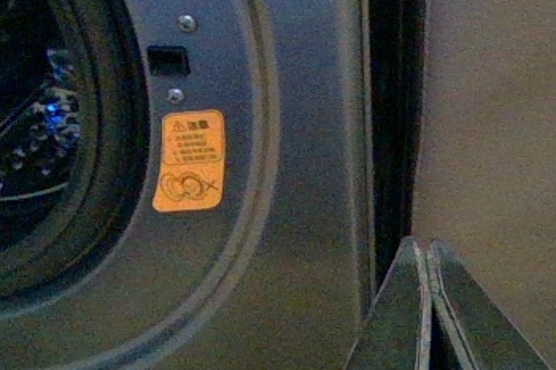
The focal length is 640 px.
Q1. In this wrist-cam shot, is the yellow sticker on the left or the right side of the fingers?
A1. Left, as far as I can tell.

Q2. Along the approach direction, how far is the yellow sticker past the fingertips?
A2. The yellow sticker is 18.7 cm ahead.

